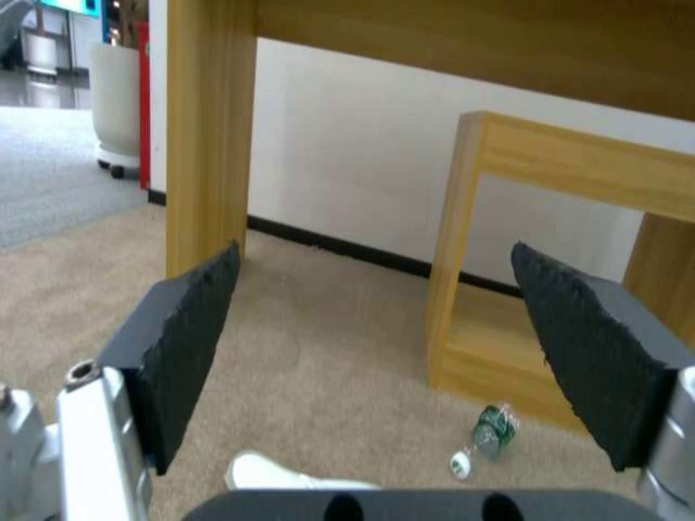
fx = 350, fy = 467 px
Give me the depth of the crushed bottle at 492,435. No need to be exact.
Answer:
0.68 meters
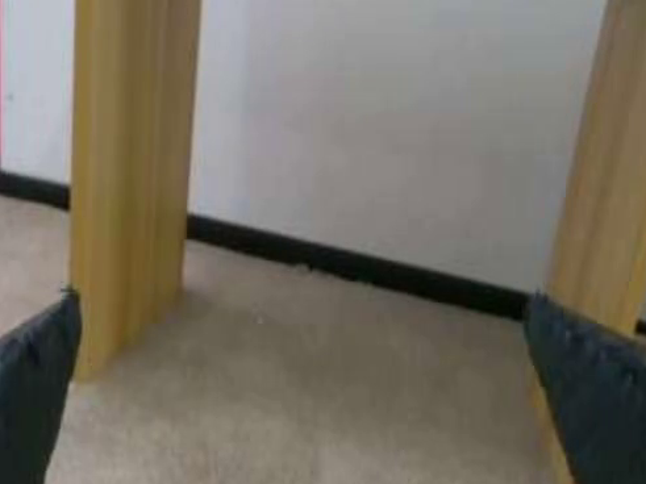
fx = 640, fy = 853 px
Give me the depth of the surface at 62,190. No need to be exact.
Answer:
1.55 meters
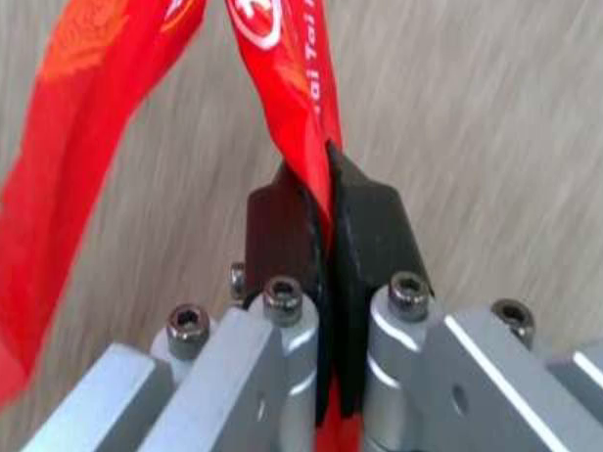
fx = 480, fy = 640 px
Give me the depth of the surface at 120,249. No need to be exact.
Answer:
0.20 meters
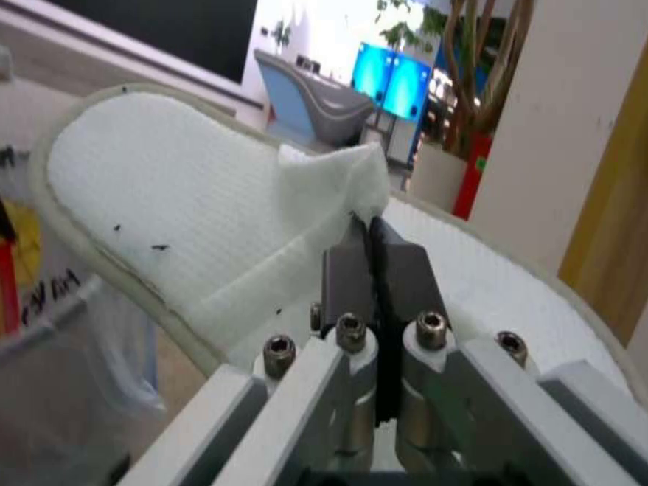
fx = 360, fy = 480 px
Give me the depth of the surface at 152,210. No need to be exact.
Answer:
0.16 meters
